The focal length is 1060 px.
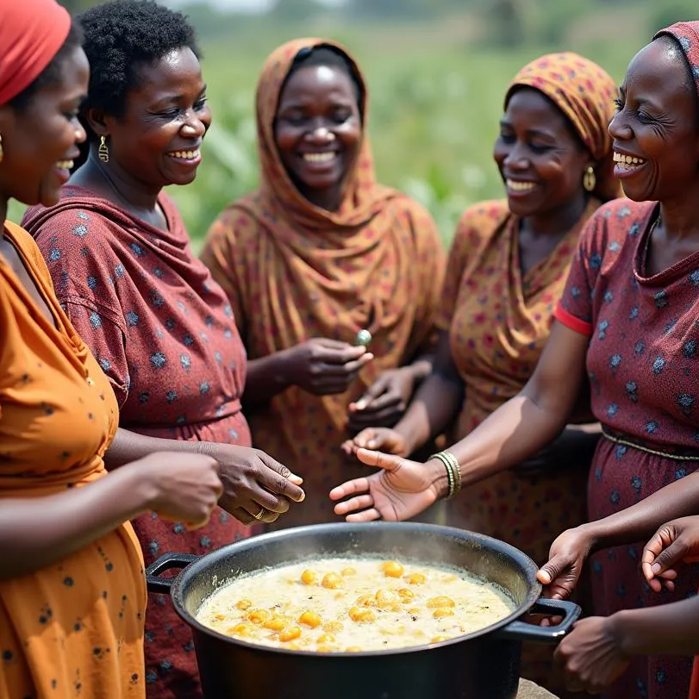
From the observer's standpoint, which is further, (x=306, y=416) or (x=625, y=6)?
(x=625, y=6)

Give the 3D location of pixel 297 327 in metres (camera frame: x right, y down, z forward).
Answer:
(-0.21, -0.09, 4.42)

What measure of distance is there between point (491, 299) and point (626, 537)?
1417mm

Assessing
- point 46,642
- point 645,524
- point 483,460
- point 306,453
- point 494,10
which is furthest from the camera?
point 494,10

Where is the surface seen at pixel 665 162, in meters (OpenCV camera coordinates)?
(0.94, -0.55, 3.11)

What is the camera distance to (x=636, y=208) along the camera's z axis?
349cm

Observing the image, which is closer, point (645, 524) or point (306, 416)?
point (645, 524)

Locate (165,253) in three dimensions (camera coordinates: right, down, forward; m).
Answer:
(-0.59, -0.31, 3.41)

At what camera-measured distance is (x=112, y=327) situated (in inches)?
123

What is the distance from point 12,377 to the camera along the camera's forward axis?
2206mm

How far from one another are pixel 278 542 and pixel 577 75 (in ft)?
7.02

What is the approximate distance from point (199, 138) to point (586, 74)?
1.56 m

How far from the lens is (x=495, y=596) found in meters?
2.94

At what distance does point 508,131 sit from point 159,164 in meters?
1.45

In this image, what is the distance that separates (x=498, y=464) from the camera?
11.8 ft

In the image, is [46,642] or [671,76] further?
[671,76]

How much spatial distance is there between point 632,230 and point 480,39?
194ft

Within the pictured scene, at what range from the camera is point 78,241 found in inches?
123

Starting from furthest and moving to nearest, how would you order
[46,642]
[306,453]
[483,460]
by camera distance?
[306,453] > [483,460] > [46,642]

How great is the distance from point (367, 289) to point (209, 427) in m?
1.27

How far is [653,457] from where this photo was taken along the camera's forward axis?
3.22 meters

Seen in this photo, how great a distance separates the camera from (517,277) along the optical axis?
413 cm

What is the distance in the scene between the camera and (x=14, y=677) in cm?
230
